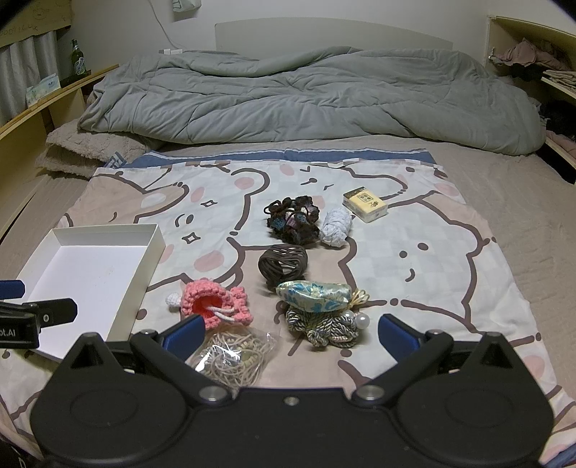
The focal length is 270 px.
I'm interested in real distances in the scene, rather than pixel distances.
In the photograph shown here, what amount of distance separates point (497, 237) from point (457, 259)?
0.514ft

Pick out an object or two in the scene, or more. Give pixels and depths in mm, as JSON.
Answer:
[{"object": "pink crochet pouch", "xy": [214, 301], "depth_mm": 276}, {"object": "empty white box lid", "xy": [90, 274], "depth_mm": 388}, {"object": "yellow small box", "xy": [365, 203], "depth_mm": 467}, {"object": "pale knotted cloth", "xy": [337, 227], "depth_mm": 414}]

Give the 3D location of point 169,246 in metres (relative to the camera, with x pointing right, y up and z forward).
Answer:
(-0.222, 0.007, 0.441)

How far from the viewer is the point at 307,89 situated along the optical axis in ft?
2.71

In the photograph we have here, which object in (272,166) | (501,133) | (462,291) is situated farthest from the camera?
(501,133)

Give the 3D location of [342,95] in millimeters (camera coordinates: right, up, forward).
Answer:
(152, 482, 729)

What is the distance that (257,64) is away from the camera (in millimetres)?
879

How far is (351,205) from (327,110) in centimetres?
41.5

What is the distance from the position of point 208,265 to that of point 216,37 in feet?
3.77

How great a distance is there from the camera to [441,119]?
710mm

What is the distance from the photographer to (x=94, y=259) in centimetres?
41.3

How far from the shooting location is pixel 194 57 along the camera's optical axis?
0.82 m

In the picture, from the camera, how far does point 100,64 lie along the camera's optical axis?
2.882ft

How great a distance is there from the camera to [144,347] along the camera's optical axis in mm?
72

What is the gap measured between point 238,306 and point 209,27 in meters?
1.28

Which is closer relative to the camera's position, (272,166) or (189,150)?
(272,166)

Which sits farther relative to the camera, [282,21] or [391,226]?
[282,21]

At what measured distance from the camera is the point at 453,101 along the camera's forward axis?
2.466ft
